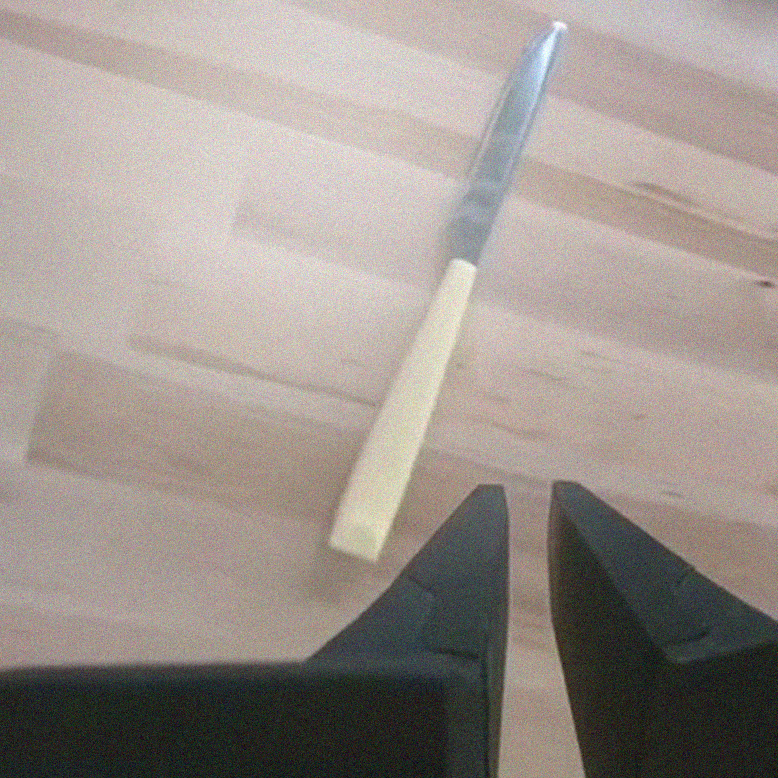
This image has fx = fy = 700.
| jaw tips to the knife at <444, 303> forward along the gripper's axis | 15.3 centimetres |
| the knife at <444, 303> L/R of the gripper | left |
